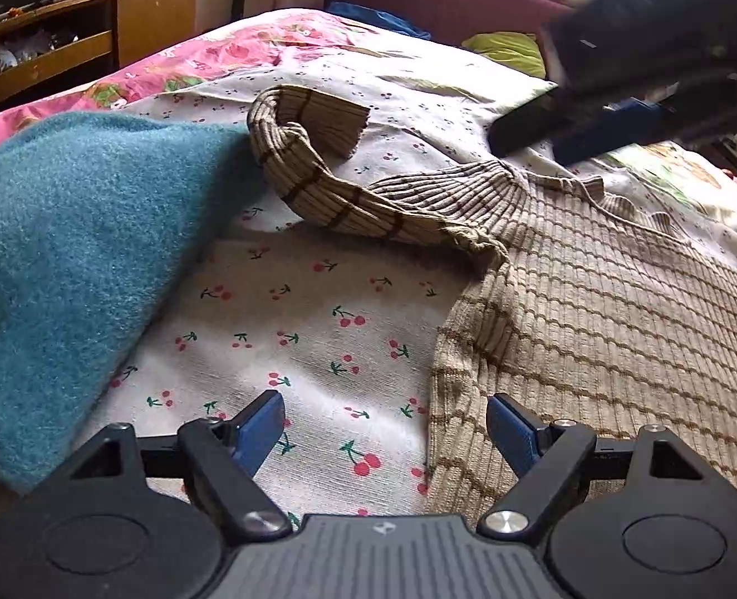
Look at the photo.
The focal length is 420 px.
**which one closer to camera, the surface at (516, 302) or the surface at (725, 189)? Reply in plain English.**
Pretty sure it's the surface at (516, 302).

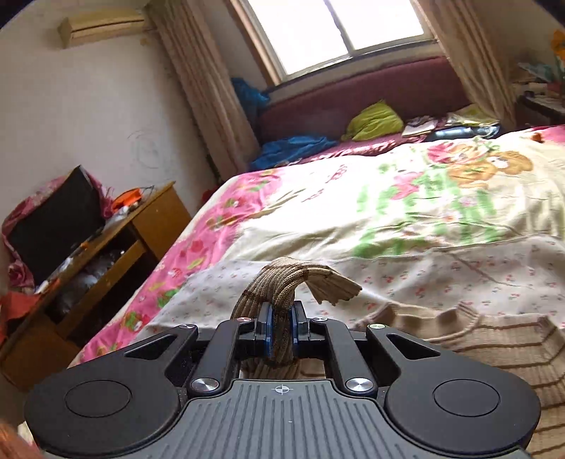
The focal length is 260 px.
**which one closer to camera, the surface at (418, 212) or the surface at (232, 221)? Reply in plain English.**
Pretty sure it's the surface at (418, 212).

